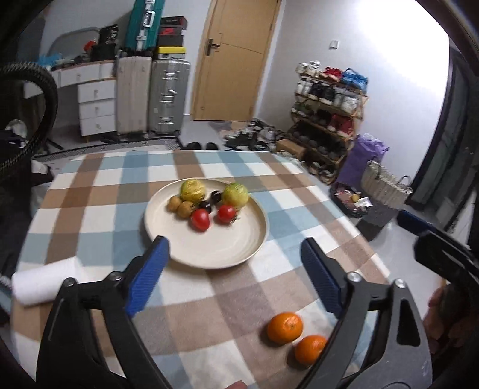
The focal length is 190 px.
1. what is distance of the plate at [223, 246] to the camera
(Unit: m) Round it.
About 0.31 m from the camera.
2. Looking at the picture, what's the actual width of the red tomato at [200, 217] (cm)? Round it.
Close to 3 cm.
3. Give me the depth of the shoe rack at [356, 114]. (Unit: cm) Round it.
Its depth is about 132 cm.
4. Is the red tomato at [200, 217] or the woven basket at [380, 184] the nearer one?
It looks like the red tomato is nearer.
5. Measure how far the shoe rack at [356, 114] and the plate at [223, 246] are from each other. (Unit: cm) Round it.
roughly 171 cm
